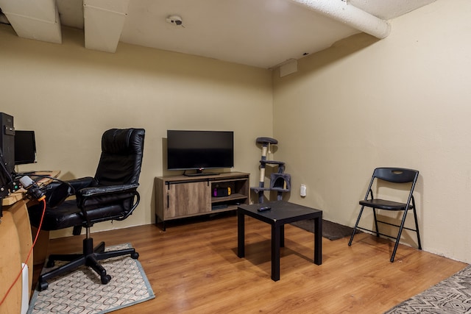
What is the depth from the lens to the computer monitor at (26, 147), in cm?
241.6
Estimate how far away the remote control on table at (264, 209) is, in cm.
220.5
